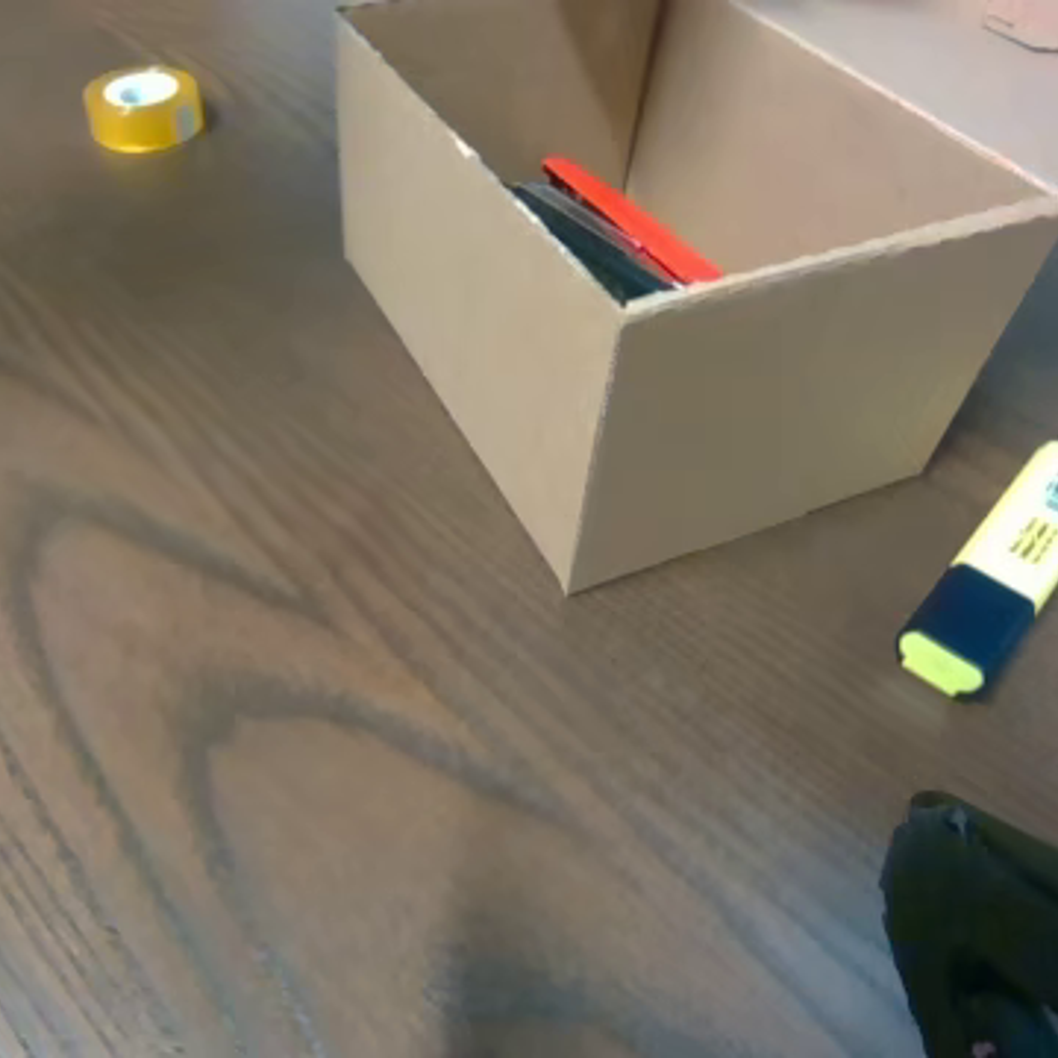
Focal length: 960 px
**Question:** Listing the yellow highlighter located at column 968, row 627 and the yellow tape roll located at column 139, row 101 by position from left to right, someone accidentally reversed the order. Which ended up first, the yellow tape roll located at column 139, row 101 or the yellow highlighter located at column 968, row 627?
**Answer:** The yellow highlighter.

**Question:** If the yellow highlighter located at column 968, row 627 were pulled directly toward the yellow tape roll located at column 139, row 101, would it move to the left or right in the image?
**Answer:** Left.

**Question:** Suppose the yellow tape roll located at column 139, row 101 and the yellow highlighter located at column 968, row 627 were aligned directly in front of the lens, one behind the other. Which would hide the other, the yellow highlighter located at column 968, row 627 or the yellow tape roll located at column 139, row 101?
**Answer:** The yellow highlighter.

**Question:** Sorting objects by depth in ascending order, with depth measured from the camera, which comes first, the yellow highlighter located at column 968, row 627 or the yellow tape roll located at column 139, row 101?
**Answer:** The yellow highlighter.

